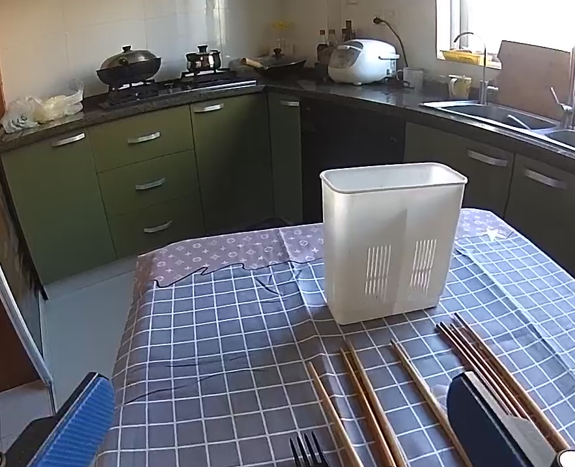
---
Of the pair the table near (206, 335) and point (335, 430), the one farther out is the table near (206, 335).
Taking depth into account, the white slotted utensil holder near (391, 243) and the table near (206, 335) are 219 mm apart.
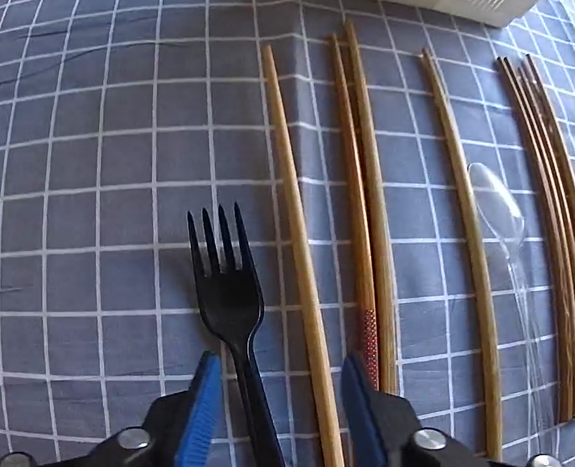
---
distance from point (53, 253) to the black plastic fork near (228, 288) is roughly 80 mm
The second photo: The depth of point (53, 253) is 154 mm.
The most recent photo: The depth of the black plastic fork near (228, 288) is 160 mm.
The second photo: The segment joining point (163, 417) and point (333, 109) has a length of 159 mm.
